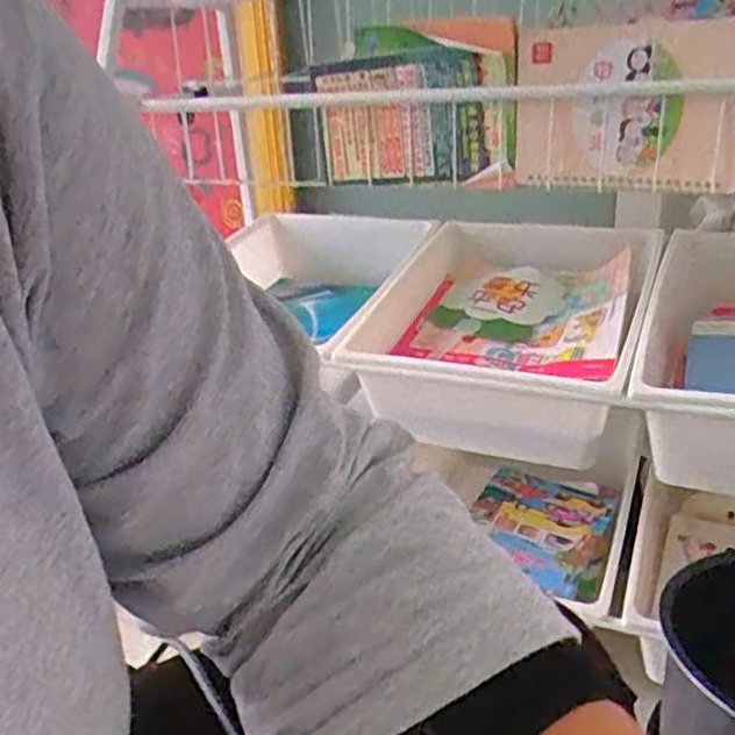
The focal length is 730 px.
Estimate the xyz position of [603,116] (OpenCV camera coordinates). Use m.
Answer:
(0.215, -0.229, 0.668)

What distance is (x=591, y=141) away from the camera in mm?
686

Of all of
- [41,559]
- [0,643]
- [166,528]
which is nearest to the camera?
[0,643]

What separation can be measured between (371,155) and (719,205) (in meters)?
0.398

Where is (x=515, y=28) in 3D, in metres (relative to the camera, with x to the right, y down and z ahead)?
(0.136, -0.311, 0.671)

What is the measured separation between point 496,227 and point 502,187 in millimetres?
186

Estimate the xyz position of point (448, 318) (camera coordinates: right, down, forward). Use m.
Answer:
(0.096, -0.059, 0.868)

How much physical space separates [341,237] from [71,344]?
0.936 metres

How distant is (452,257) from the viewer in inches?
39.68

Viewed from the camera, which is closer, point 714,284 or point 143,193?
point 143,193

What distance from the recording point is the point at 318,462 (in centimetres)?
25.4

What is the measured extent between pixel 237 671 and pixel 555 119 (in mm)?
564

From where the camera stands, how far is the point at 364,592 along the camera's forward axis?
9.46 inches

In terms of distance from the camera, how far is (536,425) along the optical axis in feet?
2.337

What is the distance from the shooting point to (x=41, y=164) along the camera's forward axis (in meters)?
0.176

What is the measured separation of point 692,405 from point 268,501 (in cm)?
48.0

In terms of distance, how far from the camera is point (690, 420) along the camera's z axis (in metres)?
0.620

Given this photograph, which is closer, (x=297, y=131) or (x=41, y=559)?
(x=41, y=559)

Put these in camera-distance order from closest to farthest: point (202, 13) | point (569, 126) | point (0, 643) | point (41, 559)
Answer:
1. point (0, 643)
2. point (41, 559)
3. point (569, 126)
4. point (202, 13)

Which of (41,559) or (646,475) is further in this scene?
(646,475)

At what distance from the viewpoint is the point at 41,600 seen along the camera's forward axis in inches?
7.20

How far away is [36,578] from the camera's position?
0.183 m

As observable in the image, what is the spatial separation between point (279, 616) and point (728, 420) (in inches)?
19.15
